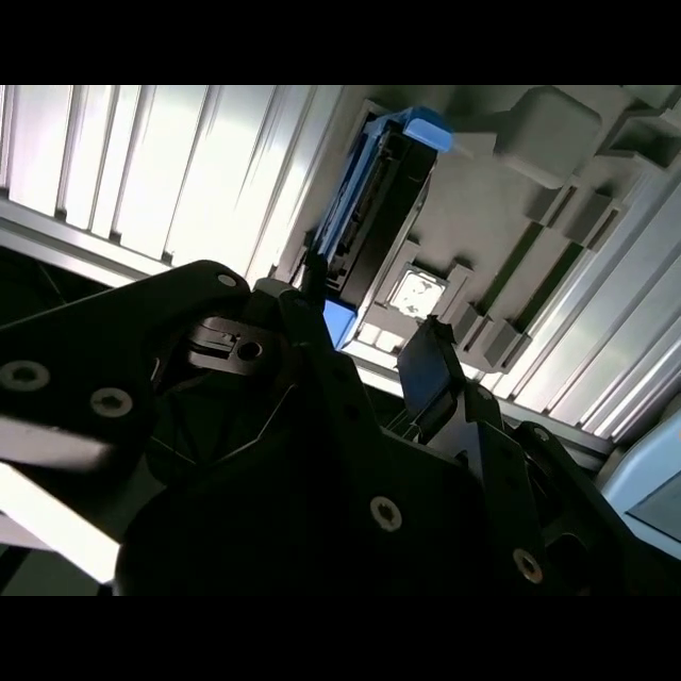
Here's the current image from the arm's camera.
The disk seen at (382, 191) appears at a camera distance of 15 cm.
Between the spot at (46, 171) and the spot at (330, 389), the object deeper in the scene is the spot at (46, 171).
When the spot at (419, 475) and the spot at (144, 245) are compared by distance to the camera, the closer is the spot at (419, 475).
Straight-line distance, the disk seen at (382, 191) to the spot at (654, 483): 41 cm.
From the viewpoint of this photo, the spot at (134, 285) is 9 cm away.
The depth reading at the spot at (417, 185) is 15 cm.
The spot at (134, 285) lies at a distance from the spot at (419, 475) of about 7 cm.
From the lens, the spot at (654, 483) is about 39 cm away.
